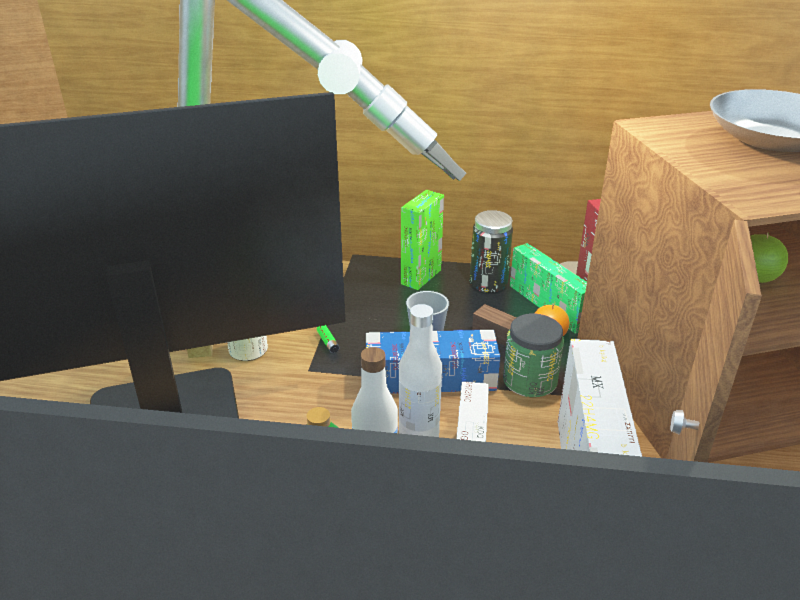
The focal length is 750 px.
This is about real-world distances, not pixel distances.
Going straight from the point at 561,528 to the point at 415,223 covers 2.4 feet.
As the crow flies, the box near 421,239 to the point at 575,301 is 1.0 feet.
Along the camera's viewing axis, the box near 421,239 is 4.6 feet out.
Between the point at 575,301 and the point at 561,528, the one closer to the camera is the point at 561,528.
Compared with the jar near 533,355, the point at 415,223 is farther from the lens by 0.8 feet.
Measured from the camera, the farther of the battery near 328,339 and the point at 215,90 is the point at 215,90.
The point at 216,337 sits 3.7 feet from the camera.
